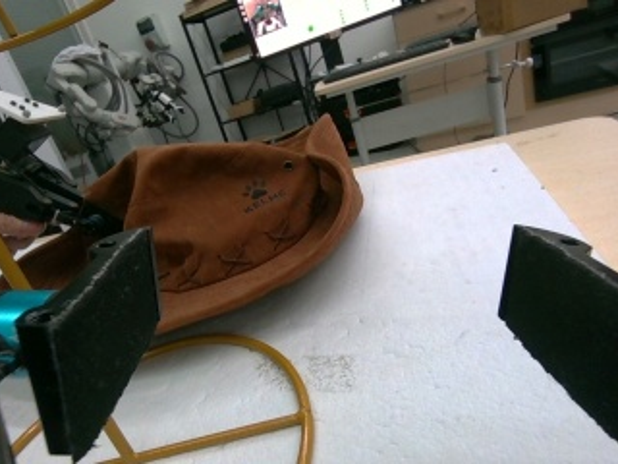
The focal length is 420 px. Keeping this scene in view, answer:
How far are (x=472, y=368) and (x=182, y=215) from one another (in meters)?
0.24

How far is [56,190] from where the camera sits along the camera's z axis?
374mm

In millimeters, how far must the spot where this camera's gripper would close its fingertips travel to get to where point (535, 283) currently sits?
50

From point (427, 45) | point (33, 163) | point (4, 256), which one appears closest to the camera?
point (4, 256)

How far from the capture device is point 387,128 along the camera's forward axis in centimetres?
192.8

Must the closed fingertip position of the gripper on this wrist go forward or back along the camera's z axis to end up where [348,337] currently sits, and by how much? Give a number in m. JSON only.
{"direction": "forward", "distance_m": 0.113}

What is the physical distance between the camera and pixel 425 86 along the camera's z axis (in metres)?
2.45

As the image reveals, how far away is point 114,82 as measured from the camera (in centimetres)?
289.4

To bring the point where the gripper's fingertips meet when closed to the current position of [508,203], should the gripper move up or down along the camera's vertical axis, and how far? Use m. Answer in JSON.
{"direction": "up", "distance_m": 0.027}

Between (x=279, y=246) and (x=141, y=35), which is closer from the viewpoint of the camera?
(x=279, y=246)

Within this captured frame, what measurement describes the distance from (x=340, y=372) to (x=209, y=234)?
0.17 meters

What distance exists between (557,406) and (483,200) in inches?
7.85

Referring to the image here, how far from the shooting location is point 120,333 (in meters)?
0.08

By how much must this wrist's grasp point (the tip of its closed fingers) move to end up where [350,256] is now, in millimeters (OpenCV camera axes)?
(27, 11, 196)

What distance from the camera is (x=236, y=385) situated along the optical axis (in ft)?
0.70

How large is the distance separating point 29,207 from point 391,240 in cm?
29.1

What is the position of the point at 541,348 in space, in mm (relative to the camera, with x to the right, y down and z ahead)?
(49, 25, 92)

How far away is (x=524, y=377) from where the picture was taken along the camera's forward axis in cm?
17.2

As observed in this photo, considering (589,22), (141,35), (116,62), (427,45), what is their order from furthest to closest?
(141,35) > (116,62) > (589,22) > (427,45)

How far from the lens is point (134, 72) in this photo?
317.9cm

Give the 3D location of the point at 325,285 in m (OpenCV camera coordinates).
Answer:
(0.010, 0.035, 0.282)

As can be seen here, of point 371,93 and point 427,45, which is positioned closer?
point 427,45

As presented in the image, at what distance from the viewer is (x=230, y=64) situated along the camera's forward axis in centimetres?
315.7

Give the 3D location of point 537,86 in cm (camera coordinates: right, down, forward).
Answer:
(127.8, -81.8, 241.3)

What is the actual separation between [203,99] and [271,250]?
11.450ft

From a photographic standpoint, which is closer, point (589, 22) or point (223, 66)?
point (589, 22)
